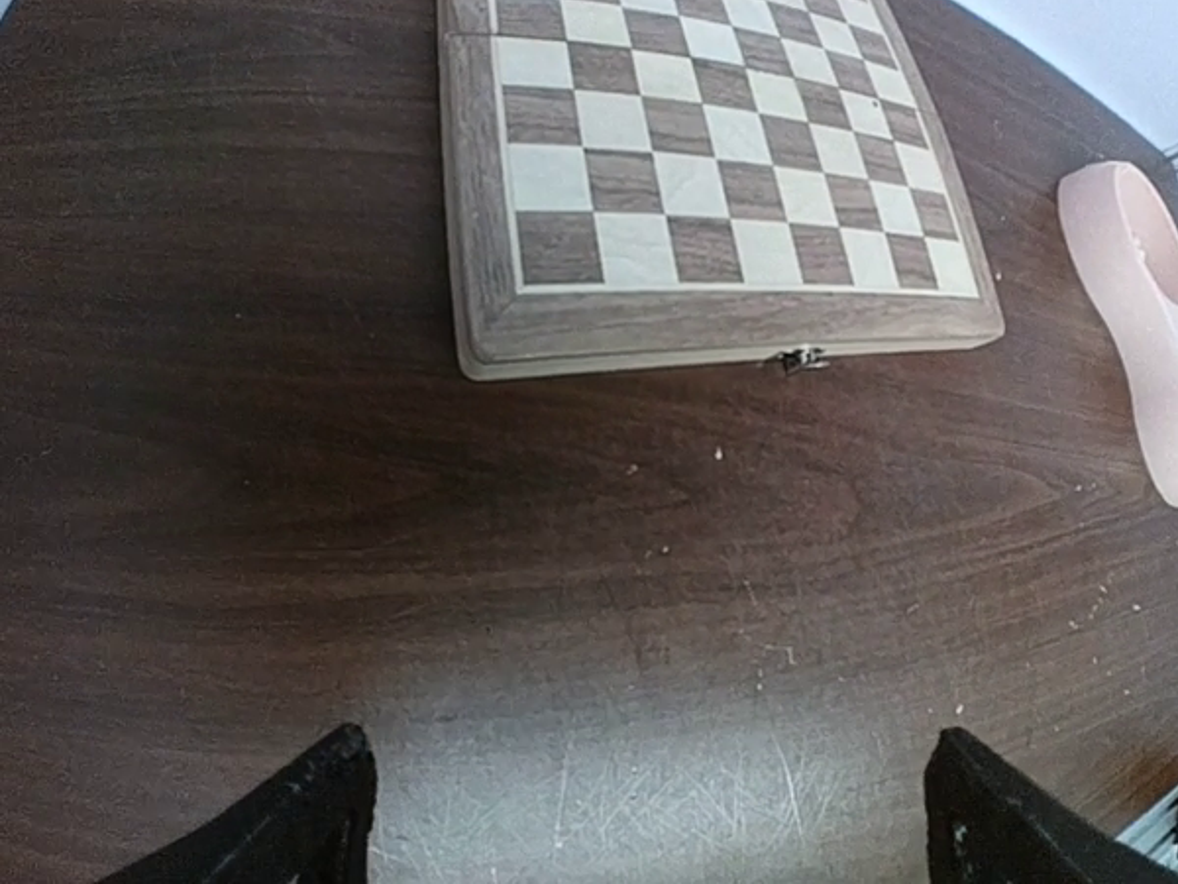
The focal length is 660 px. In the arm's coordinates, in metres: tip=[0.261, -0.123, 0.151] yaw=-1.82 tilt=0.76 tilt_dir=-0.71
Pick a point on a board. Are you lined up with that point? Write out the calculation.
Board: at (699, 165)
Going straight down, the gripper lands at: (495, 670)
Gap right in the picture ≈ 0.069 m
Gap up in the picture ≈ 0.204 m
Picture right, in the arm's axes = (cos(yaw), sin(yaw)) = (cos(-1.82), sin(-1.82)) = (-0.247, -0.969)
Picture up, in the arm's axes = (-sin(yaw), cos(yaw)) = (0.969, -0.247)
Move = gap right * picture right + gap up * picture up = 0.069 * (-0.247, -0.969) + 0.204 * (0.969, -0.247) = (0.181, -0.117) m
New position = tip + move = (0.261, -0.123) + (0.181, -0.117) = (0.442, -0.240) m
Length of the move = sqrt(0.181^2 + (-0.117)^2) = 0.216 m
Lined up (within 0.02 m)? 0.216 >= 0.02, so no
